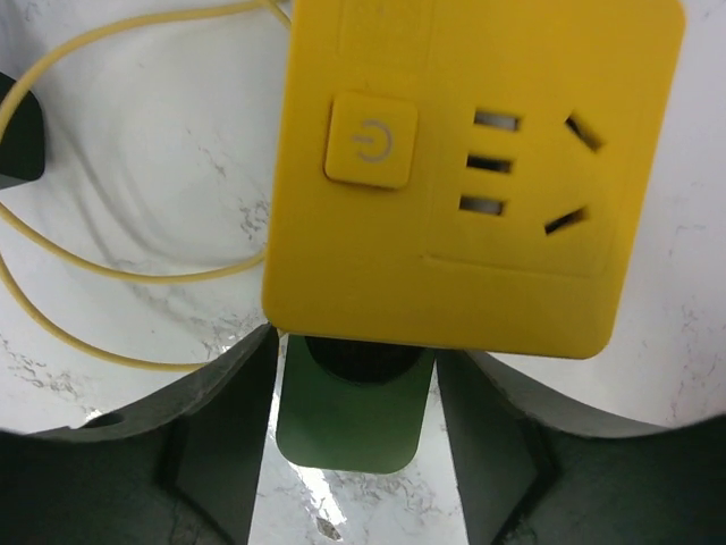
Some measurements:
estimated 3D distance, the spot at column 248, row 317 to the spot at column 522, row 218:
12.0 centimeters
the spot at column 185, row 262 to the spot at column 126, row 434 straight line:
10.6 centimeters
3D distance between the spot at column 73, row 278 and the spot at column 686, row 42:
23.1 centimeters
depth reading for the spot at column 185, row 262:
16.2 centimeters
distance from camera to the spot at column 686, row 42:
14.7 centimeters
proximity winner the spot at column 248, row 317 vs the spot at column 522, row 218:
the spot at column 522, row 218
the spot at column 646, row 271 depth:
15.8 centimeters
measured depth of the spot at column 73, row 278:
16.4 centimeters
